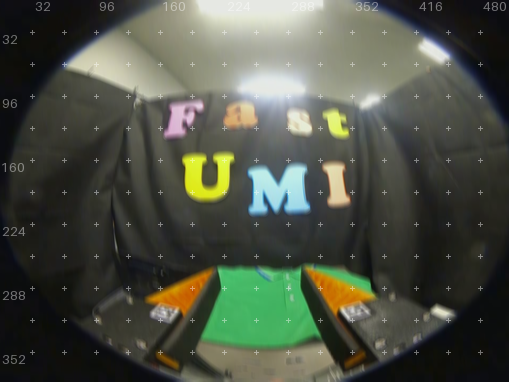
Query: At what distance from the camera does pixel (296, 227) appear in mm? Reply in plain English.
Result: 931 mm or so.
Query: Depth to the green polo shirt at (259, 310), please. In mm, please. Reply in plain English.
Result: Maybe 247 mm.
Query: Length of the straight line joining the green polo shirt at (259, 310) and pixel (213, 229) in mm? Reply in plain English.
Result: They're about 752 mm apart.
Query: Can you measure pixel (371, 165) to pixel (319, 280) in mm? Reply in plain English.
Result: About 1084 mm apart.
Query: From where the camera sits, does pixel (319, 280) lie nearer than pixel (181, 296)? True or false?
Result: false
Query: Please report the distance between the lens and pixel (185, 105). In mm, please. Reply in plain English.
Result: It's roughly 1037 mm from the lens.
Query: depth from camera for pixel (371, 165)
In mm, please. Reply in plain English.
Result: It's about 912 mm away.
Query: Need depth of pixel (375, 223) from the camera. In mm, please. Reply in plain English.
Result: Maybe 818 mm.
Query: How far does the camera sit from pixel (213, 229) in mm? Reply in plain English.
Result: Around 959 mm.
